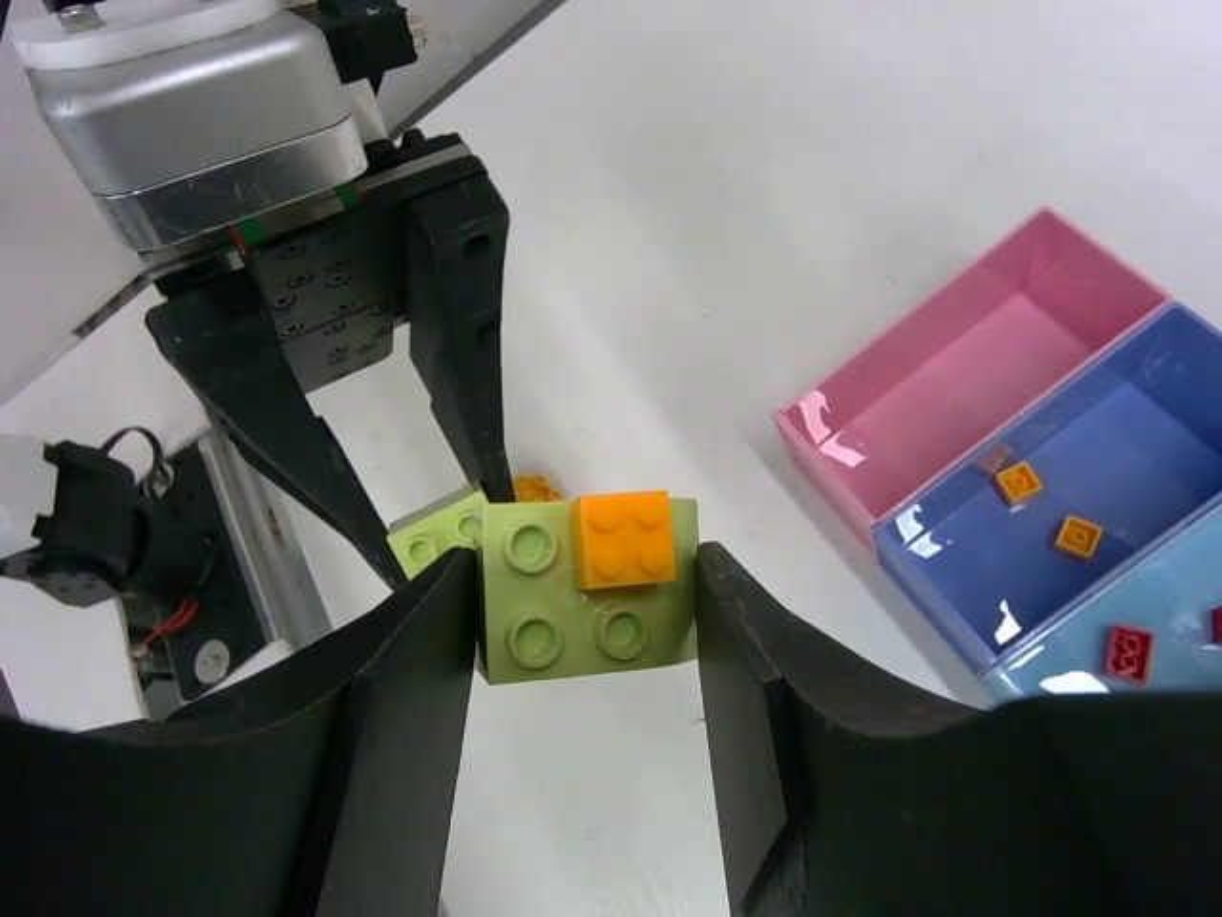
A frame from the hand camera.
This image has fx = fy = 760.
Can you tell me which is farther away, the pink bin or the yellow lego at [621, 530]?
=> the pink bin
What's the minimum gripper opening that fits around the yellow lego at [621, 530]? Give it in cm.
=> 1.7 cm
Depth estimate for the lime green brick at [548, 629], please. Give it in cm.
=> 13.4 cm
